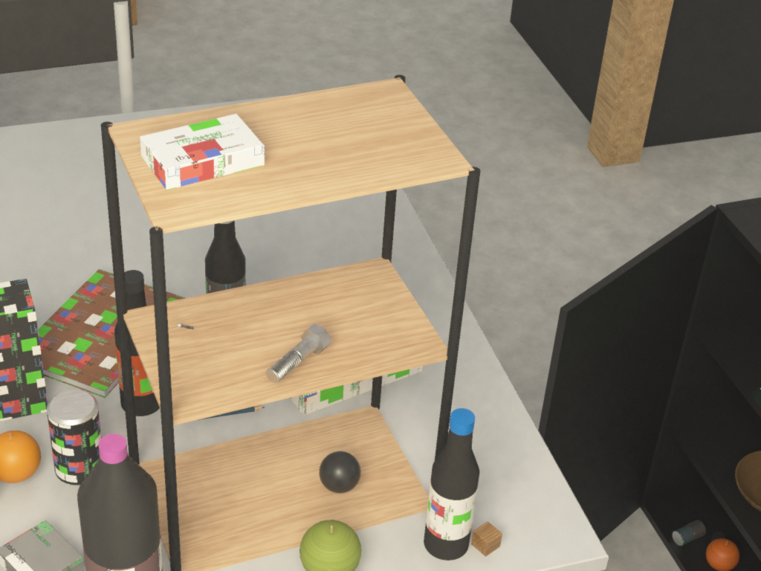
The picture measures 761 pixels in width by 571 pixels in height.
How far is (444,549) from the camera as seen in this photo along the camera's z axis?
1.75m

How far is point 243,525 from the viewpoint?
1782 millimetres

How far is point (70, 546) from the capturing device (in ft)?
5.61

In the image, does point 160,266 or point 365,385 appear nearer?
point 160,266

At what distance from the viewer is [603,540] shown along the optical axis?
275.8 cm

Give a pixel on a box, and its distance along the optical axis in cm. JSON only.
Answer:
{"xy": [201, 151], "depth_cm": 143.7}

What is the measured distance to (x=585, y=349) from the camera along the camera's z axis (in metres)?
2.23

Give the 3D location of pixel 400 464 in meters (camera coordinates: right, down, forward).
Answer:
(0.028, 0.249, 1.884)

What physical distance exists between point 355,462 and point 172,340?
32.4cm

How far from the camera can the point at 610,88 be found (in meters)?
3.71

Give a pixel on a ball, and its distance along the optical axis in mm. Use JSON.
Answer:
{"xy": [339, 472], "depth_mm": 1799}

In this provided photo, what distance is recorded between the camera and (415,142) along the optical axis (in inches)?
59.98

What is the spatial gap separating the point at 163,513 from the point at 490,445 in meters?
0.47

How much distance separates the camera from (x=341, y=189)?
4.736ft

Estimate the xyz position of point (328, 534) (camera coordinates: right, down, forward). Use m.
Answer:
(-0.064, 0.310, 1.692)

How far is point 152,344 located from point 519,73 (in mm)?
2776

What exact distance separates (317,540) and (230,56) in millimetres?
2745

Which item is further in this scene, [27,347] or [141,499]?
[27,347]

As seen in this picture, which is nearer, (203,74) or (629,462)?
(629,462)
